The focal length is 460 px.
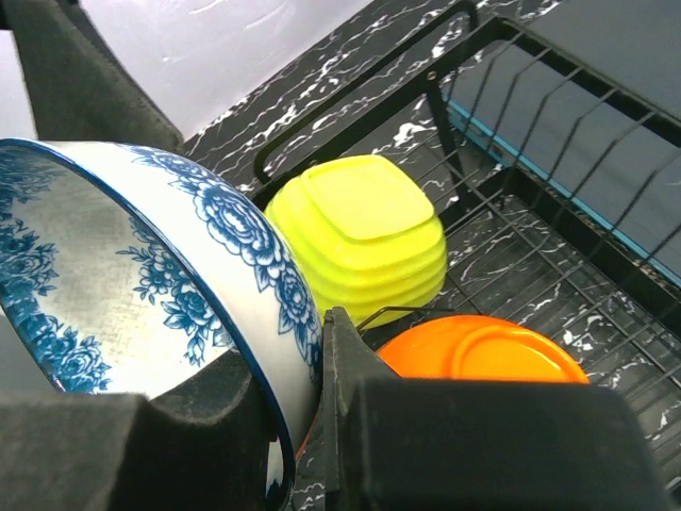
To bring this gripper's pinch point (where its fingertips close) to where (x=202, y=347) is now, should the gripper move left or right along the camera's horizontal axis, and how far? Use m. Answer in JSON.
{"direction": "left", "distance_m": 0.039}

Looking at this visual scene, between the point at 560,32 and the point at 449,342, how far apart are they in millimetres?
499

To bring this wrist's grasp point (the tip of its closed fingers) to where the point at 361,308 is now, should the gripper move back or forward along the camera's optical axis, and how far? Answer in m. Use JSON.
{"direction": "forward", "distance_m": 0.081}

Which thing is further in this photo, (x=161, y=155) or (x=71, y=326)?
(x=71, y=326)

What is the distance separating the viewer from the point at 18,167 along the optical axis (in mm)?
117

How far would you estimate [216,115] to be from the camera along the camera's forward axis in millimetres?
732

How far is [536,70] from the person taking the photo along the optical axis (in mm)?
519

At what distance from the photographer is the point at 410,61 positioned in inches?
25.51

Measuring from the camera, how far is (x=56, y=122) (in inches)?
7.46

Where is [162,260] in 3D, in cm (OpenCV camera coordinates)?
(-6.4, 0.2, 16.4)

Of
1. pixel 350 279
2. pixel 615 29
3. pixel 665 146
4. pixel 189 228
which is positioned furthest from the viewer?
pixel 615 29

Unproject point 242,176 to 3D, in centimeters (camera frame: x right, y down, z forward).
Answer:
(-14.1, -11.3, 65.5)

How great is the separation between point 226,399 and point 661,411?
1.414 feet

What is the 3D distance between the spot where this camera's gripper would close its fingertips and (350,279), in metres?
0.076

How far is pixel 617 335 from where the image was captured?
0.416m

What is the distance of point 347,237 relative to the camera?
22.1cm

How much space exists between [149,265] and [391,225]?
0.116m

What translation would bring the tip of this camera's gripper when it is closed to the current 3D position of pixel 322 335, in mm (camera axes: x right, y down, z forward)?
(7, 1, -31)

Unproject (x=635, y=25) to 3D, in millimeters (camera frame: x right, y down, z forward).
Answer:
(319, -249, 504)

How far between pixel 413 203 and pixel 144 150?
16.3cm

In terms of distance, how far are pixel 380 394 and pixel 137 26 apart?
0.683 m

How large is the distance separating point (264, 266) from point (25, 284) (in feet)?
0.332

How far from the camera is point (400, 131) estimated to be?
60.0 cm

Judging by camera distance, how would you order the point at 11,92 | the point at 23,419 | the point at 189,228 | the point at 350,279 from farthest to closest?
the point at 11,92, the point at 350,279, the point at 189,228, the point at 23,419

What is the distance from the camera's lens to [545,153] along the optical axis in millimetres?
470

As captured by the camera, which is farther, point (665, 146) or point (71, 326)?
point (665, 146)

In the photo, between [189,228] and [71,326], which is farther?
[71,326]
